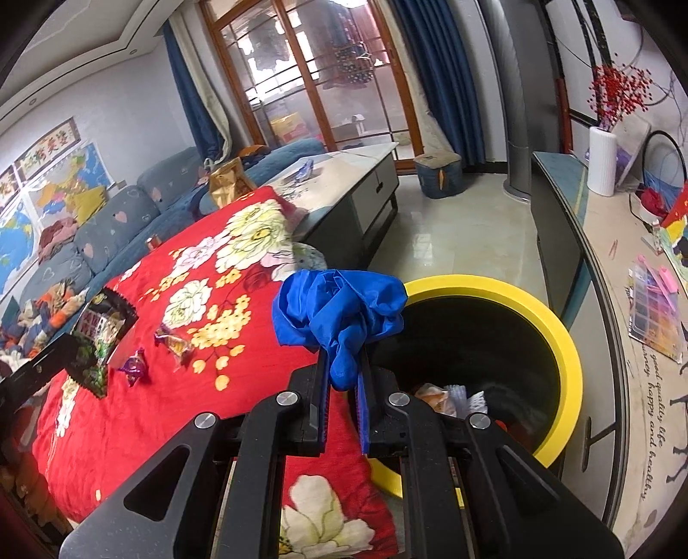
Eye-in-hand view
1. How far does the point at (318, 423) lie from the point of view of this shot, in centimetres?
7 centimetres.
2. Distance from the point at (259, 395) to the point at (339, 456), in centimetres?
Looks like 9 centimetres.
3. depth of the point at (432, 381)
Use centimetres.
It's about 38 centimetres away.
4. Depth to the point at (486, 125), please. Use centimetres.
About 139 centimetres from the camera.
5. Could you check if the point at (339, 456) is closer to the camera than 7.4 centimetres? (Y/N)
N
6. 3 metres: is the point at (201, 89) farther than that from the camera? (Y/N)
N
